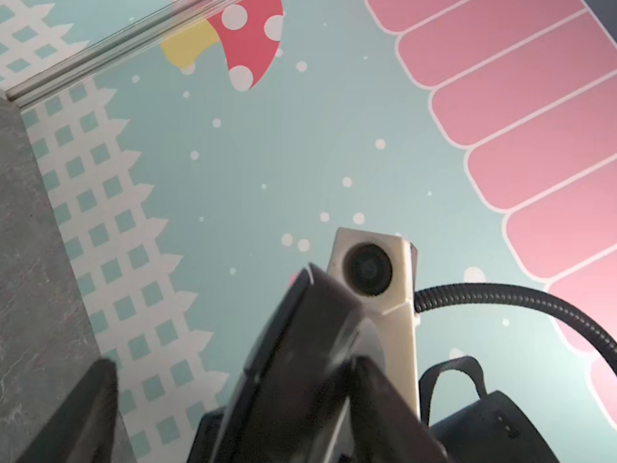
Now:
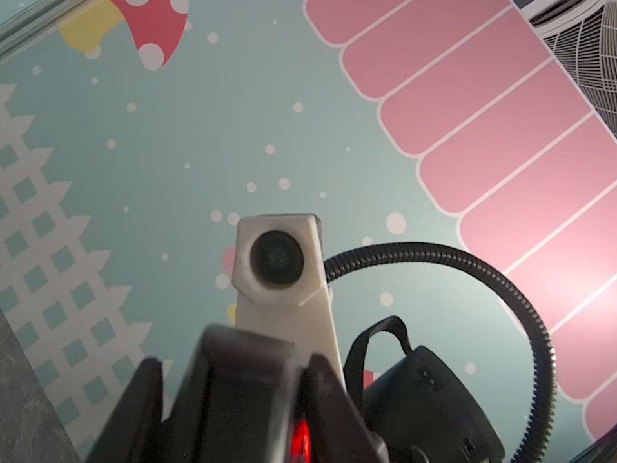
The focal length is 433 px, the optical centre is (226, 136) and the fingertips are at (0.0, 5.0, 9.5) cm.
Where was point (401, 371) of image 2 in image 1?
[473, 412]
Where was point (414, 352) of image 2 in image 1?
[490, 396]
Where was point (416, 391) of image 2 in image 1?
[489, 433]
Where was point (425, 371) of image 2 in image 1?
[501, 415]
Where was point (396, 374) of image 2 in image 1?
[467, 414]
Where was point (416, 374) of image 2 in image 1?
[490, 417]
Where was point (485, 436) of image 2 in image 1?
out of view
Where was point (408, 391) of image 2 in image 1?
[479, 431]
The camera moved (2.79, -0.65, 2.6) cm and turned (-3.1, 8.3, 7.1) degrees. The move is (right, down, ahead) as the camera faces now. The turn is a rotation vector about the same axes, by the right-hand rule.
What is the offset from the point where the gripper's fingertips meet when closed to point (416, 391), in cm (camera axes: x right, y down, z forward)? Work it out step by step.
Same point in image 1: (489, 433)
Lens distortion: small
Corrected for the turn = (489, 433) rotated by (3.1, -8.3, -7.1) degrees = (432, 352)
Parallax in y = 352 - 391 = -39 px
Pixels from centre = 352 - 136 = 216 px
Depth = (focal length * move down - pixels from centre * move ahead) / parallax = (433 * (-0.65) - 216 * 2.6) / (-39) = (-281.45 - 561.6) / (-39) = -843.05 / (-39) = 21.6 cm
Right of the camera ≈ 9.5 cm
Down from the camera ≈ 12.0 cm
From the fingertips = (right, down, depth) - fingertips = (9.5, 12.0, 21.6) - (0.0, 5.0, 9.5) = (9.5, 7.0, 12.1) cm
Between the fingers? no
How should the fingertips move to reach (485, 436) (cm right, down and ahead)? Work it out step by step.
Same point in image 1: out of view, so can't triangulate
Depth ≈ 19.7 cm
Right of the camera ≈ 11.8 cm
Down from the camera ≈ 12.8 cm
From the fingertips = (right, down, depth) - fingertips = (11.8, 12.8, 19.7) - (0.0, 5.0, 9.5) = (11.8, 7.8, 10.2) cm
Between the fingers? no
